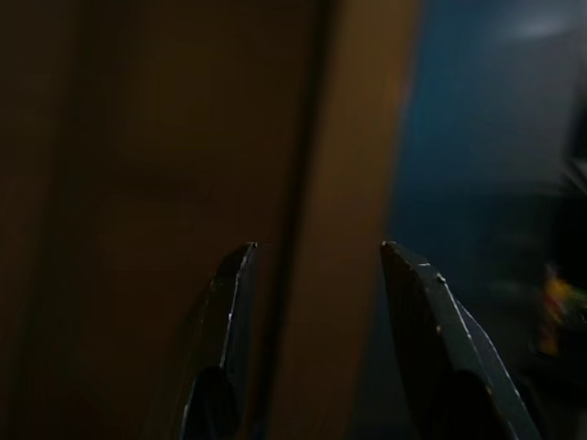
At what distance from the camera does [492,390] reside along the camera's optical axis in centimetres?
6.2

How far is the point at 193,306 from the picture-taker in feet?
0.26

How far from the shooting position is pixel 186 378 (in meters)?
0.07

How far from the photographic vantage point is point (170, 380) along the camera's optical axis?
0.07 m

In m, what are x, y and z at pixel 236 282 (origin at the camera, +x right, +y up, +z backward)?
(-0.014, -0.014, -0.084)

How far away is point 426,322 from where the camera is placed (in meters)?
0.08

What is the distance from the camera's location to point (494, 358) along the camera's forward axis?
6.7 cm

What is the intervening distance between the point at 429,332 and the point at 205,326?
0.145 ft

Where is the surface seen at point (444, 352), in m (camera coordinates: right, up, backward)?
(0.027, -0.024, -0.068)

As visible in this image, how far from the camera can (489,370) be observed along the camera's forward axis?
65 millimetres

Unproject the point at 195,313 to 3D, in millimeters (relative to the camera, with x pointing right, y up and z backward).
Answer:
(-21, -19, -77)

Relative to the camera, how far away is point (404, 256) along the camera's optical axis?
3.63 inches

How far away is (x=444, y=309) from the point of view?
75 mm
